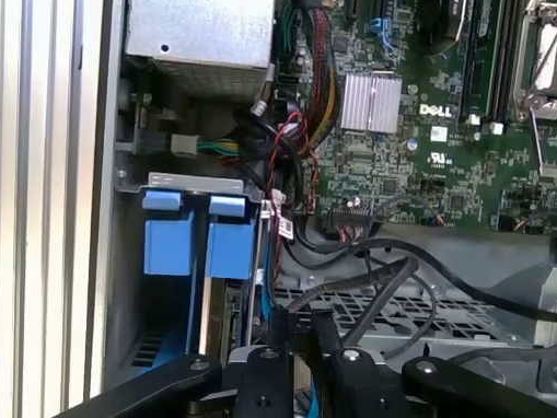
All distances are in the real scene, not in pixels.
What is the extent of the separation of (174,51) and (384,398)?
15.7cm

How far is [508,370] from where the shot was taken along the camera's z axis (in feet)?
0.946

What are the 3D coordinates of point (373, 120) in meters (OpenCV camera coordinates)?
(0.073, -0.068, 0.333)

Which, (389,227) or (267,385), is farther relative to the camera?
(389,227)

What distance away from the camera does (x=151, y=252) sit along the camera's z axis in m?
0.201

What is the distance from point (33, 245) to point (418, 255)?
0.316 metres

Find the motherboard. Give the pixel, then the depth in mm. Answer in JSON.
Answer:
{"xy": [431, 164], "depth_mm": 350}

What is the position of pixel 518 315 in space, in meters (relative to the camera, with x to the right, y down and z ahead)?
(0.163, 0.072, 0.300)

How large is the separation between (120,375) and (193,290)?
0.206ft

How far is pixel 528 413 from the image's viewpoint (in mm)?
85

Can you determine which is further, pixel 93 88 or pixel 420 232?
pixel 420 232

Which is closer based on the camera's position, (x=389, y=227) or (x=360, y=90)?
(x=360, y=90)

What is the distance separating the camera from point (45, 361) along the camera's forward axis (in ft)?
1.167

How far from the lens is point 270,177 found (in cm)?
28.8

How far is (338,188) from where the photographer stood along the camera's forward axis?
0.345 m

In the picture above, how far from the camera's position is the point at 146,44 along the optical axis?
0.182 m

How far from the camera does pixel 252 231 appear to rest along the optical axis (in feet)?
0.674

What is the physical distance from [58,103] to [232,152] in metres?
0.166
